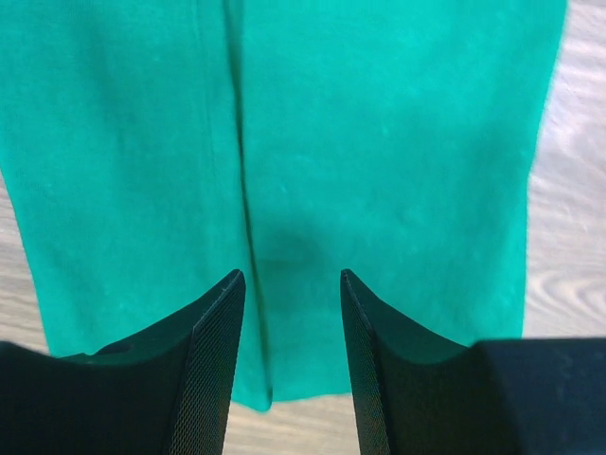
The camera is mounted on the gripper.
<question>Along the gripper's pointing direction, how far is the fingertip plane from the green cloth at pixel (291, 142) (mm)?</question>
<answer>Still 51mm.</answer>
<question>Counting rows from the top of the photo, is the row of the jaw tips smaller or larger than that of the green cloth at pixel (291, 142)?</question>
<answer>The row number is larger for the jaw tips.</answer>
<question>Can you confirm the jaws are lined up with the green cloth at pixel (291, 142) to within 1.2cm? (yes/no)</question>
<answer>No.</answer>
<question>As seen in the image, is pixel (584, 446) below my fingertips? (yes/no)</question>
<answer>Yes.</answer>
